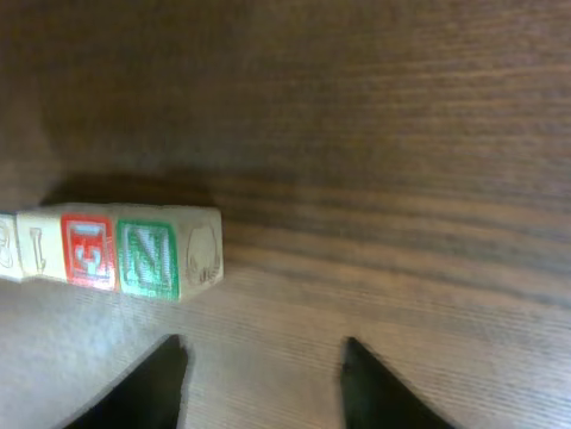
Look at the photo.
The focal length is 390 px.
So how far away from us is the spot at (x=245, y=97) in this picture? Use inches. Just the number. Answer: 5.9
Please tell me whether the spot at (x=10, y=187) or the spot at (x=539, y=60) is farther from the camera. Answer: spot at (x=10, y=187)
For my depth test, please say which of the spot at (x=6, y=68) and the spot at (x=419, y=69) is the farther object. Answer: spot at (x=6, y=68)
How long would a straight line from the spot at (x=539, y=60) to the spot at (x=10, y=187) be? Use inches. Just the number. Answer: 10.1
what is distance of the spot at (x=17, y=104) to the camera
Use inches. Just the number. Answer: 8.0
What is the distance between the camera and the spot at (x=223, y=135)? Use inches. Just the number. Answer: 6.2
